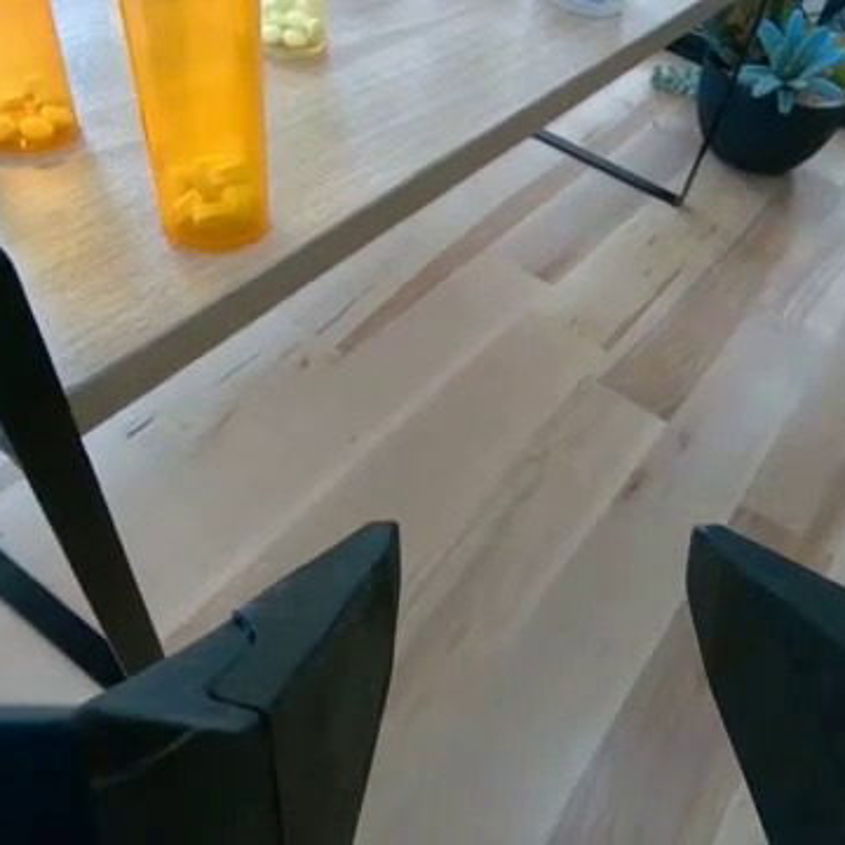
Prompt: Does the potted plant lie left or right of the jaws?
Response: right

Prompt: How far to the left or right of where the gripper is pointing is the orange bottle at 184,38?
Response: left 65 millimetres

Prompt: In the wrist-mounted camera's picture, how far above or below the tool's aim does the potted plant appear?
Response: up 79 millimetres

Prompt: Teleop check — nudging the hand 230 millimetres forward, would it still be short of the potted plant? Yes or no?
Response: yes

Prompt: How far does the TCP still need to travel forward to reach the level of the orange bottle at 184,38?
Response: roughly 54 millimetres

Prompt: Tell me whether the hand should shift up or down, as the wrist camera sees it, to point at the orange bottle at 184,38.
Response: up

